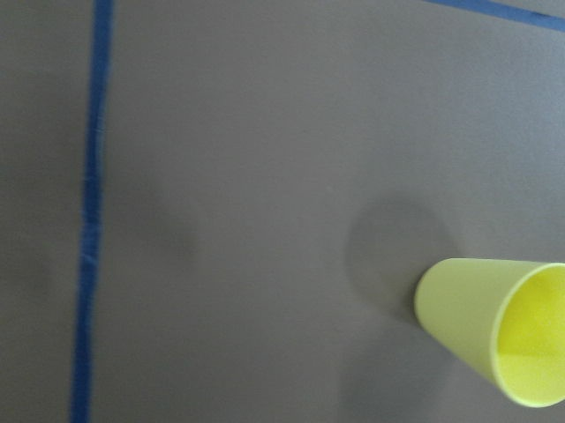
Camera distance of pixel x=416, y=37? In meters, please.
About 0.274m.
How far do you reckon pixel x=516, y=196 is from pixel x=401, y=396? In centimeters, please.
About 16.9cm.
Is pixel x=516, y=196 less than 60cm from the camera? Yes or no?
Yes.
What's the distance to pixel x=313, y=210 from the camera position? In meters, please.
About 0.259m.
